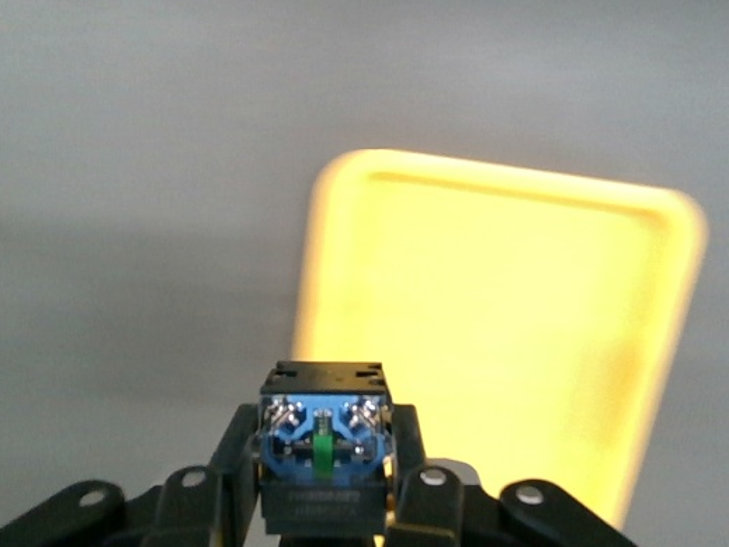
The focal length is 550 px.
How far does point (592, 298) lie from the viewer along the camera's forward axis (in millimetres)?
426

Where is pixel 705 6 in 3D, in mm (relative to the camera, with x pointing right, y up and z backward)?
(236, 184, -370)

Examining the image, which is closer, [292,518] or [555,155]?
[292,518]

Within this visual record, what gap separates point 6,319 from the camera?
1.396 ft

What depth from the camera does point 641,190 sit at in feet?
1.25

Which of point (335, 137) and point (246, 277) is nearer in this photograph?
point (335, 137)

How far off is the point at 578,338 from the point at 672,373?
0.09 m

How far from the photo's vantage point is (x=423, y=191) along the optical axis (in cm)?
40.0

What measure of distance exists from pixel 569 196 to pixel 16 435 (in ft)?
1.60

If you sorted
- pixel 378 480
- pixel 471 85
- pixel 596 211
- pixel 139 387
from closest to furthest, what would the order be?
1. pixel 378 480
2. pixel 471 85
3. pixel 596 211
4. pixel 139 387

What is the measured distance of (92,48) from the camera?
1.216 ft

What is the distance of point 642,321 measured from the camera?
0.42m

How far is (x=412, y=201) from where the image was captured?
402 mm

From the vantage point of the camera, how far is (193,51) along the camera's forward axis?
0.37m

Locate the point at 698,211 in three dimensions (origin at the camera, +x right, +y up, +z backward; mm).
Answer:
(251, 47, -410)

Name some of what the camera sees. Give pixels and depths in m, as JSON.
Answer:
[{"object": "black-bodied button", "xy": [325, 457], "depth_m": 0.134}]

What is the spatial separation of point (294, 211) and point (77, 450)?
0.28m

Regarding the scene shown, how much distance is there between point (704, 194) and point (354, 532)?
0.39 meters
